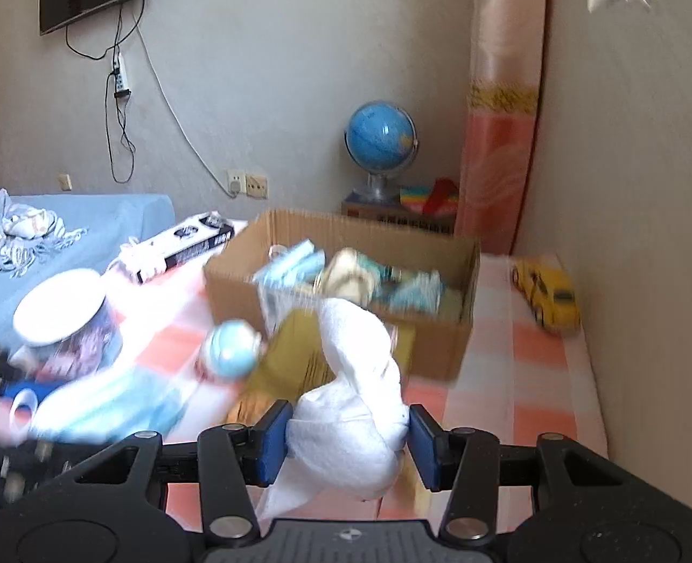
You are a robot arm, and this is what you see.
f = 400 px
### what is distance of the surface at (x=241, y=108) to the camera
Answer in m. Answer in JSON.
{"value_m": 1.295}

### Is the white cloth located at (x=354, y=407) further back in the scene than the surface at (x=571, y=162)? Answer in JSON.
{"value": false}

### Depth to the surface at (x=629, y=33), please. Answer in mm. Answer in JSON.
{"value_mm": 273}

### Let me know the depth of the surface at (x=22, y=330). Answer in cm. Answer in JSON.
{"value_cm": 26.6}

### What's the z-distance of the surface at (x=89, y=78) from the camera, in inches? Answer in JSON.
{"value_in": 52.4}

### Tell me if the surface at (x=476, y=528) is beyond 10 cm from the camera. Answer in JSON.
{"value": false}

